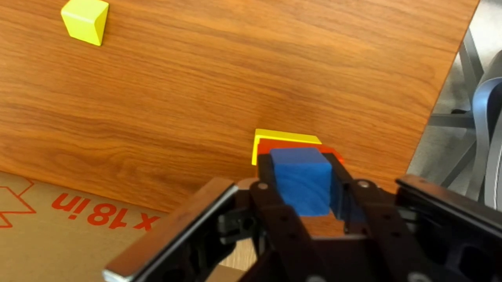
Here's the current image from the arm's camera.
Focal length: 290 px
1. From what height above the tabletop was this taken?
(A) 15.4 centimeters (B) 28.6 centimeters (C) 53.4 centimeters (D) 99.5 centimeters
(B)
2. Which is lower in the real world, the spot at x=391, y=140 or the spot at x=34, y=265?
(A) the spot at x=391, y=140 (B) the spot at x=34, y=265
(A)
